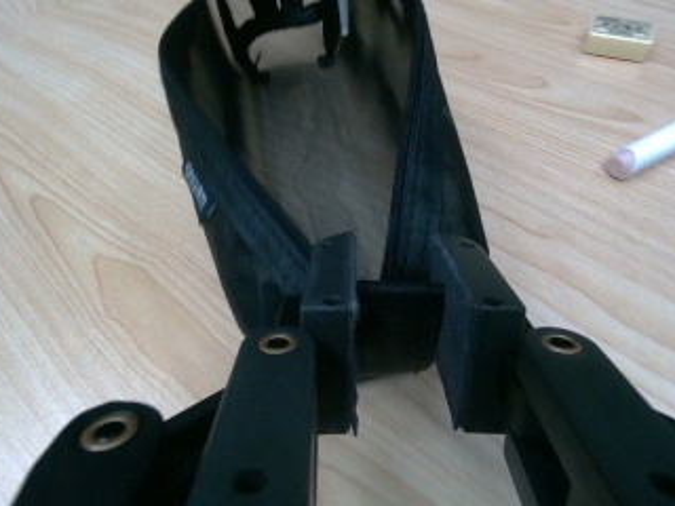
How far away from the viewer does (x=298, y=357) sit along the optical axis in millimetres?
70

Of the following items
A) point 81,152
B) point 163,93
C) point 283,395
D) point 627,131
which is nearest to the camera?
point 283,395

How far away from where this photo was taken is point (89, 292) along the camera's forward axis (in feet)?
0.64

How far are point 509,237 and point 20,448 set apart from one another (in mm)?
199

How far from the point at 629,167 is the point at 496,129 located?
0.06 meters

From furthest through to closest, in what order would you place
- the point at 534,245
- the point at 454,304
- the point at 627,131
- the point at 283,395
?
the point at 627,131, the point at 534,245, the point at 454,304, the point at 283,395

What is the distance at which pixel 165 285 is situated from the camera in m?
0.19

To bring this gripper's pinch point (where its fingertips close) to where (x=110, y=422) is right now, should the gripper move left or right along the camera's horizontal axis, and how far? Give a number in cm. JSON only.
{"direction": "left", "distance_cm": 4.1}

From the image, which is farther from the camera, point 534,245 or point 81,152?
point 81,152

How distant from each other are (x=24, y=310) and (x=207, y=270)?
7.7cm

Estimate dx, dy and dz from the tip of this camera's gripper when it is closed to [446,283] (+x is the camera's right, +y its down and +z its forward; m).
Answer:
(0.010, 0.000, -0.022)

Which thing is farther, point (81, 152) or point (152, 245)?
point (81, 152)

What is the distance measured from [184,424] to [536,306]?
14.4 cm

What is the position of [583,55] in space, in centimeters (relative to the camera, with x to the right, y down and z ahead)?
(14.1, -11.3, 25.8)

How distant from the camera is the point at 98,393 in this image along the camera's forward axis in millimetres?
169

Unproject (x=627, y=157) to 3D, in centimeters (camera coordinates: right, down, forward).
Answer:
(12.7, -4.2, 19.7)

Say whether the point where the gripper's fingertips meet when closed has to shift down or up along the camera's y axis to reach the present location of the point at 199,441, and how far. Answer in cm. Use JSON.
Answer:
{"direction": "down", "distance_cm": 2.1}

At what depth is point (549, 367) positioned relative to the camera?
65 mm

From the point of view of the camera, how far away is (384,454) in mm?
150

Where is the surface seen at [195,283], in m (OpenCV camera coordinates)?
(-0.059, 0.013, 0.192)

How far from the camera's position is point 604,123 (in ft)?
0.74

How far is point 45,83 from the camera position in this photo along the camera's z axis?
287mm

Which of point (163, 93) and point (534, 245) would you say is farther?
point (163, 93)

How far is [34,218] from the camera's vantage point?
222 millimetres

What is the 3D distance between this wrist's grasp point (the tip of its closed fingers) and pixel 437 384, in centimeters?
6.7

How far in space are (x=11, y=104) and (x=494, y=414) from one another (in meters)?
0.32

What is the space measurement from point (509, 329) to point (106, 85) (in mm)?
289
